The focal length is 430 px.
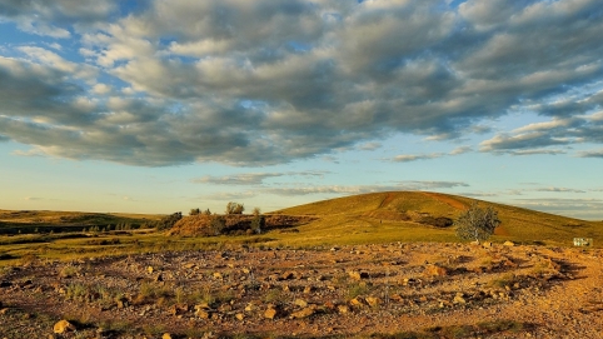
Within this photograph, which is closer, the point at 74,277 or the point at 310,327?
the point at 310,327

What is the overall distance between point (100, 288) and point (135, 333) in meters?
8.47

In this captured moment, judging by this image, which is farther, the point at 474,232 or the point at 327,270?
the point at 474,232

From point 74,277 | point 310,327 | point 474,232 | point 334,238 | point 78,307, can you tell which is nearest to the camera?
point 310,327

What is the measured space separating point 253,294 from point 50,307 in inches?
369

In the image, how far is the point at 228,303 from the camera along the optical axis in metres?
19.6

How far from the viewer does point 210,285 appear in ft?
77.7

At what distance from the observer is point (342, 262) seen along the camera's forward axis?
34.1m

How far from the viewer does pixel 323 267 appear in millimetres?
31303

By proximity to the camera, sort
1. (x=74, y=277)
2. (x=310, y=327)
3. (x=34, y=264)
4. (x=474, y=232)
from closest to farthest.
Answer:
(x=310, y=327) → (x=74, y=277) → (x=34, y=264) → (x=474, y=232)

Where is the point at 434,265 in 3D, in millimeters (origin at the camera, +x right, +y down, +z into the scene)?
(8637, 6375, 28738)

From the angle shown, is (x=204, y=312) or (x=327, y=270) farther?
(x=327, y=270)

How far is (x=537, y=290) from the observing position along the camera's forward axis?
22600mm

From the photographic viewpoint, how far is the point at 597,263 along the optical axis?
31528mm

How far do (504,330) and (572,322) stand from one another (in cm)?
331

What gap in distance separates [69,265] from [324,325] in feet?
74.8

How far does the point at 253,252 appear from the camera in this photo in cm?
4145

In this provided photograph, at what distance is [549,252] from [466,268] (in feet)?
43.0

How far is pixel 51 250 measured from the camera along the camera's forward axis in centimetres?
5406

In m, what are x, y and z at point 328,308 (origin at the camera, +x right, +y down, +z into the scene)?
(1.10, 5.87, 18.07)

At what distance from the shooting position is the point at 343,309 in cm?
1786

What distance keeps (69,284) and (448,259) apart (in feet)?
86.7

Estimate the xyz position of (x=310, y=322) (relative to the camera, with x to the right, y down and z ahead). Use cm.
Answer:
(34, 589, 1644)
